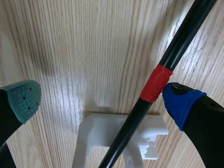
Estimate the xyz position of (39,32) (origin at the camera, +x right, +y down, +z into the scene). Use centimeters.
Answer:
(-5.4, -3.9, 11.2)

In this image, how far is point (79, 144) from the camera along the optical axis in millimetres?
133

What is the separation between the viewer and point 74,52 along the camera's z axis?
0.121 metres

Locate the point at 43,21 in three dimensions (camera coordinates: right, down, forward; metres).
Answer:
(-0.050, -0.046, 0.108)

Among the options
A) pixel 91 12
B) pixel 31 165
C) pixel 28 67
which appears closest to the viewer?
pixel 91 12

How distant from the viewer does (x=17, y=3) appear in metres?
0.102

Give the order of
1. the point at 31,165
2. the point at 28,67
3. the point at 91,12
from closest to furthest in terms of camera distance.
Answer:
the point at 91,12
the point at 28,67
the point at 31,165

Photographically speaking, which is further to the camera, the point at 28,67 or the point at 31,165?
the point at 31,165

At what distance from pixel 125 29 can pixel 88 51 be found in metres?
0.034

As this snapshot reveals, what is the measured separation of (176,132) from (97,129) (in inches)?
3.72

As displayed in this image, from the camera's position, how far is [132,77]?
134 millimetres

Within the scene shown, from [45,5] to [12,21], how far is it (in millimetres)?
28

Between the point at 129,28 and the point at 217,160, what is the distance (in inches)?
3.77

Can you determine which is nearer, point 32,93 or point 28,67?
point 32,93

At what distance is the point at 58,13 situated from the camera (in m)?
0.106

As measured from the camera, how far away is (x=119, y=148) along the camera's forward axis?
0.124 m

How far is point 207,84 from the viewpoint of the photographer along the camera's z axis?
0.454 ft

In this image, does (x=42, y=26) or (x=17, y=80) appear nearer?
(x=42, y=26)

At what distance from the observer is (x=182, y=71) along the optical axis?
0.430 feet

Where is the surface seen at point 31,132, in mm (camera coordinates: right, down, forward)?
(-91, 55, 169)

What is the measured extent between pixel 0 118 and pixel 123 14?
0.099m

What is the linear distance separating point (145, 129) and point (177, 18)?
9.9cm

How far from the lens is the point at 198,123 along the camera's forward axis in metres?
0.078
